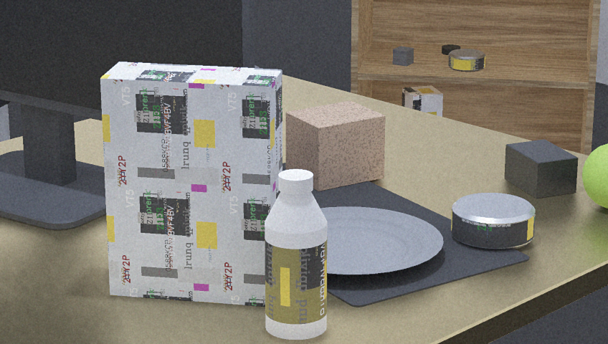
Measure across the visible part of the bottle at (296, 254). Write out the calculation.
Real size ≈ 5.4 cm
Opposite edges: (264, 254), (326, 254)
Size in pixels = 326 − 264 = 62 px
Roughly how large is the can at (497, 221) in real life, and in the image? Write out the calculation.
Real size ≈ 8.4 cm
Opposite edges: (451, 221), (534, 221)
Size in pixels = 534 − 451 = 83 px
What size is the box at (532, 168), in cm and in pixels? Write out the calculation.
Real size ≈ 8.6 cm
Opposite edges: (504, 167), (577, 170)
Size in pixels = √((577 − 504)² + (170 − 167)²) = 73 px
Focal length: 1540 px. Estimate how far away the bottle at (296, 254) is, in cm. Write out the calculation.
Distance = focal length × real size ÷ size in pixels = 1540 × 5.4 ÷ 62 = 134.1 cm
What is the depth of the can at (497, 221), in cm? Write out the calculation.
Distance = focal length × real size ÷ size in pixels = 1540 × 8.4 ÷ 83 = 155.9 cm
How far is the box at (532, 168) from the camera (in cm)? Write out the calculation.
Distance = focal length × real size ÷ size in pixels = 1540 × 8.6 ÷ 73 = 181.4 cm
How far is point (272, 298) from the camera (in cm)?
135.6
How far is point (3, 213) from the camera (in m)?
1.643
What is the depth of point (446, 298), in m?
1.444
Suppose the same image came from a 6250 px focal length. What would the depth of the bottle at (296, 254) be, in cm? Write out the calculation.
Distance = focal length × real size ÷ size in pixels = 6250 × 5.4 ÷ 62 = 544.4 cm
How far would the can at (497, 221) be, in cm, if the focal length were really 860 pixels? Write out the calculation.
Distance = focal length × real size ÷ size in pixels = 860 × 8.4 ÷ 83 = 87.0 cm
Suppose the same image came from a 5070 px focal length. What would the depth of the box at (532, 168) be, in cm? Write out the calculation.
Distance = focal length × real size ÷ size in pixels = 5070 × 8.6 ÷ 73 = 597.3 cm
